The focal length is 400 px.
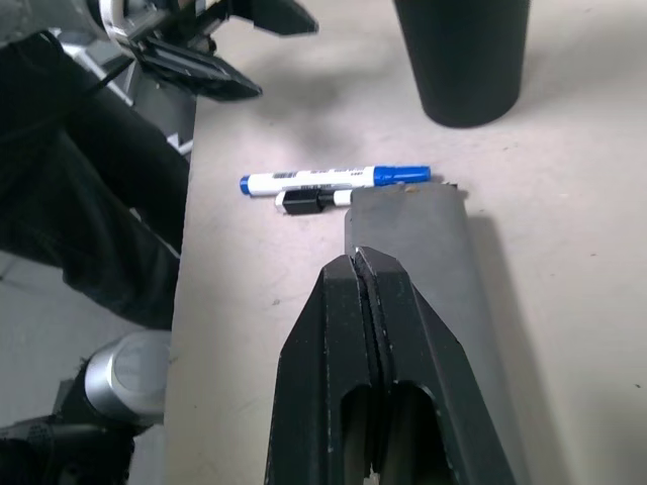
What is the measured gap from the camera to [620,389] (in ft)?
0.483

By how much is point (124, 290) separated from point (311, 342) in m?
0.875

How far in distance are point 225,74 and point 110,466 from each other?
32.7cm

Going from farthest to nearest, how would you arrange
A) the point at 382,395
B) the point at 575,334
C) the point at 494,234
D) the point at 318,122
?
1. the point at 318,122
2. the point at 494,234
3. the point at 575,334
4. the point at 382,395

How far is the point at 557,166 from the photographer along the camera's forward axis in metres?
0.211

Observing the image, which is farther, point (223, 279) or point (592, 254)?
point (223, 279)

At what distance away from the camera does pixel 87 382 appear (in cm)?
35.9

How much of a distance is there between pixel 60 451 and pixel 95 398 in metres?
0.047

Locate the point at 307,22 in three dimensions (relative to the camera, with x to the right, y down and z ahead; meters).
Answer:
(-0.008, -0.151, 0.273)

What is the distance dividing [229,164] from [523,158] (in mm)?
202

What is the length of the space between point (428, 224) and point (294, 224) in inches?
3.99

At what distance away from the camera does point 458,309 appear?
151mm

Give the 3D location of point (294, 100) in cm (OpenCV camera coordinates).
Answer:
(-2.0, -11.6, 32.6)

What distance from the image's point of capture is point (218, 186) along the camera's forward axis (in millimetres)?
298

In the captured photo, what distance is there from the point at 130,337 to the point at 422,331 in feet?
1.253

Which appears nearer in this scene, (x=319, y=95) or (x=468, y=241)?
(x=468, y=241)

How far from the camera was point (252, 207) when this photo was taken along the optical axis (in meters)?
0.277

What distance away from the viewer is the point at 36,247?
691 millimetres

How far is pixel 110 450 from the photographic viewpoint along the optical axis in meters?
0.339

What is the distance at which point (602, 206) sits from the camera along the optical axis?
190 mm

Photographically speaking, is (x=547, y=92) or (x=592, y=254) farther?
(x=547, y=92)

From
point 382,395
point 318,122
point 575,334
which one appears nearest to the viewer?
point 382,395

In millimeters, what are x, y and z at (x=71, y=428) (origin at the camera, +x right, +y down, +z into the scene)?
(-209, 157, 334)
